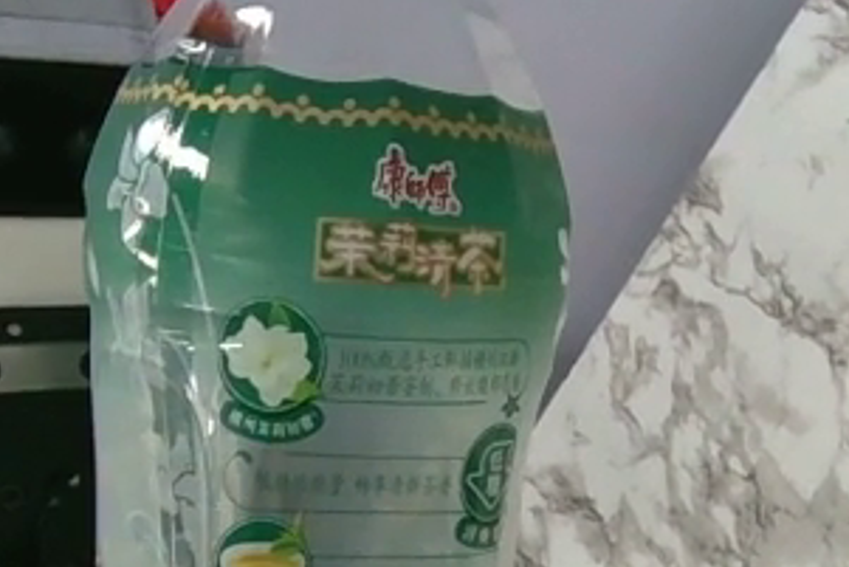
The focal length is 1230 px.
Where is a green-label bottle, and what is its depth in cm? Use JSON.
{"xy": [320, 187], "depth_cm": 13.3}
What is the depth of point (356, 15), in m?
0.14
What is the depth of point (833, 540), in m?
0.50
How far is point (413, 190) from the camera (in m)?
0.14
